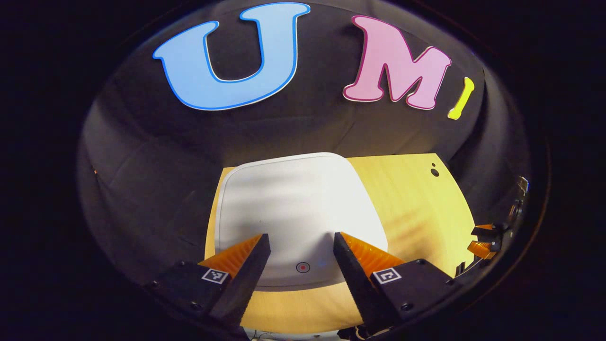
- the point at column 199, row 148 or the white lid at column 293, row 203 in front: The white lid at column 293, row 203
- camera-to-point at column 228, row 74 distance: 8.4 inches
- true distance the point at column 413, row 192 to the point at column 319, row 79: 23.1 inches
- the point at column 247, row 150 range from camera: 18.6 inches
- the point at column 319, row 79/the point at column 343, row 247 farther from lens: The point at column 319, row 79
